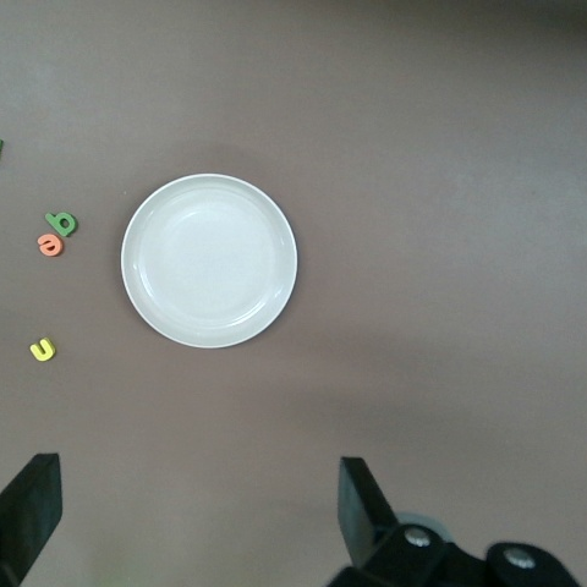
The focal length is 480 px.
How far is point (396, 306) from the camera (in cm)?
57.2
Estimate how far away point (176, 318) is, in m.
0.561
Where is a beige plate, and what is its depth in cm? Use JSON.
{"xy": [208, 259], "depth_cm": 55.1}
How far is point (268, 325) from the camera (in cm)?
57.4
